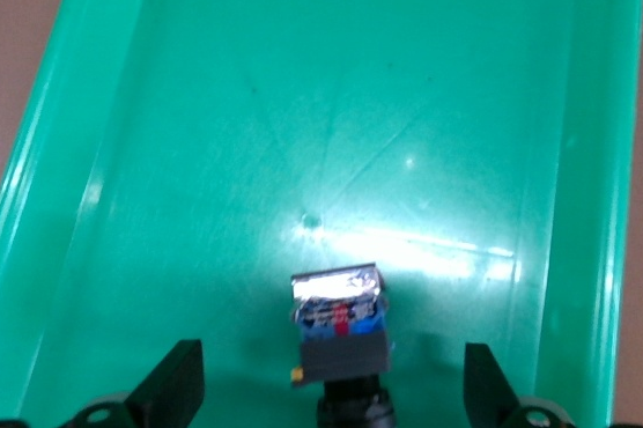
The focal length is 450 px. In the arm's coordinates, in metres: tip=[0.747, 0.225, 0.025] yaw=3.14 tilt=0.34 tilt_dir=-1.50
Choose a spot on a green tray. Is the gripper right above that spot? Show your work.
Green tray: at (597, 144)
Going straight down, the gripper lands at: (337, 354)
Offset right in the picture: about 0.109 m
Offset up in the picture: about 0.081 m
Picture right, in the arm's axes = (cos(yaw), sin(yaw)) = (cos(3.14), sin(3.14)) = (-1.000, 0.002)
Picture up, in the arm's axes = (-sin(yaw), cos(yaw)) = (-0.002, -1.000)
Move = offset right * picture right + offset up * picture up = 0.109 * (-1.000, 0.002) + 0.081 * (-0.002, -1.000) = (-0.109, -0.081) m
New position = tip + move = (0.747, 0.225) + (-0.109, -0.081) = (0.638, 0.144) m
Length of the move = sqrt((-0.109)^2 + (-0.081)^2) = 0.136 m
Lined up (within 0.02 m)? 0.136 >= 0.02, so no
